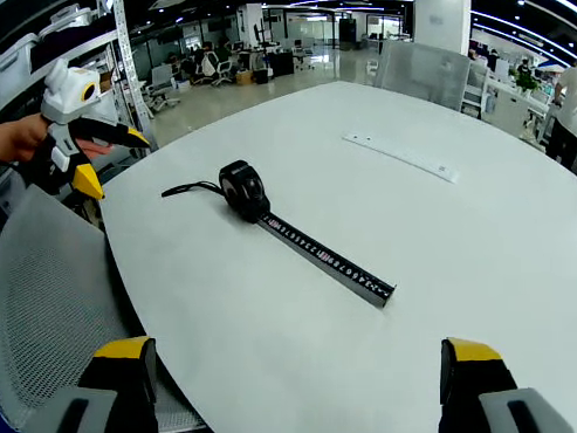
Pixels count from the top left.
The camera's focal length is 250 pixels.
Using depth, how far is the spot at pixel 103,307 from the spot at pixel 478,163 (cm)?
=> About 82 cm, straight-line.
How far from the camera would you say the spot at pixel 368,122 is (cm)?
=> Close to 67 cm.
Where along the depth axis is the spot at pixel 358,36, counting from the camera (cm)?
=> 509 cm, roughly.
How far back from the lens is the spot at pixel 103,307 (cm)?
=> Approximately 26 cm.
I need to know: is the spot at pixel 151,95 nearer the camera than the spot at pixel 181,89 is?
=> Yes
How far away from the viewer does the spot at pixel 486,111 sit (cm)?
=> Maybe 193 cm.
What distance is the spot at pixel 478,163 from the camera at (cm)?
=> I'd estimate 49 cm.
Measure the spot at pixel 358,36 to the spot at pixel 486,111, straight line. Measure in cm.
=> 475 cm
